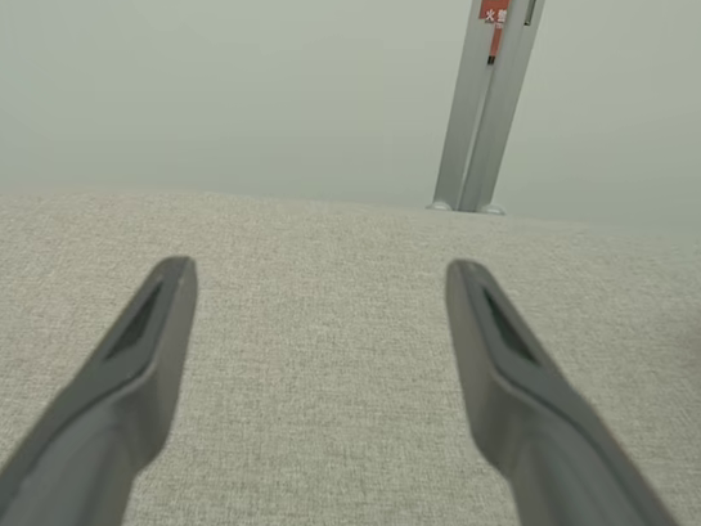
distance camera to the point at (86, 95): 709 millimeters
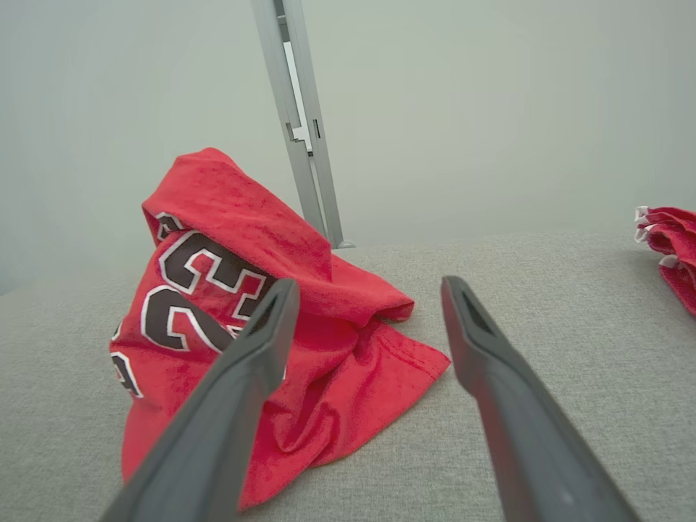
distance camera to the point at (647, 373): 226 millimeters
